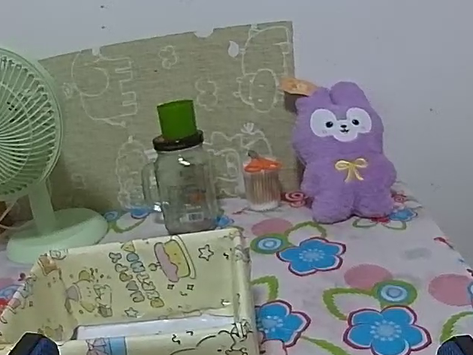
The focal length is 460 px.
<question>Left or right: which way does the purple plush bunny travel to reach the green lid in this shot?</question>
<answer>left</answer>
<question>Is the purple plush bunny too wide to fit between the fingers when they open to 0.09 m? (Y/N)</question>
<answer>Y</answer>
